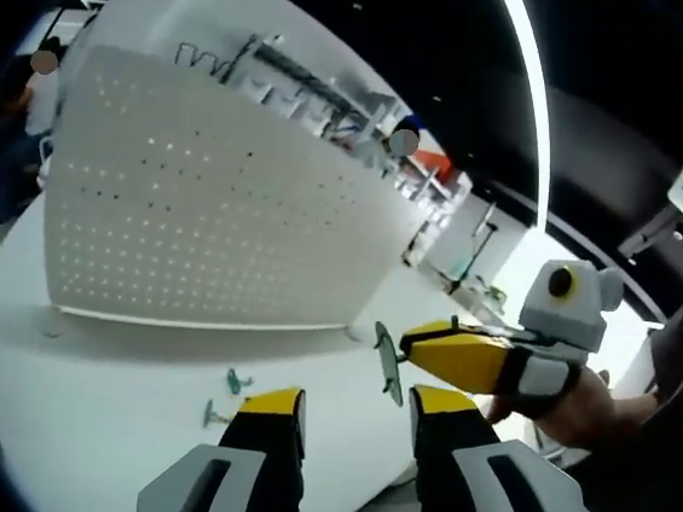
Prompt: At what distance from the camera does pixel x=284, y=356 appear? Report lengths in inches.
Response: 18.3 inches

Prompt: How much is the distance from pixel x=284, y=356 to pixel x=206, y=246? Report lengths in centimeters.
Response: 25.9 centimeters

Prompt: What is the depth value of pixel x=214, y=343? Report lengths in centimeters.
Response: 39.1 centimeters

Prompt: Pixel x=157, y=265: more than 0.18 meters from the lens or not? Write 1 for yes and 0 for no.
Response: 1

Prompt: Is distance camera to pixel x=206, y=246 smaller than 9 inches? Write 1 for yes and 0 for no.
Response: 0

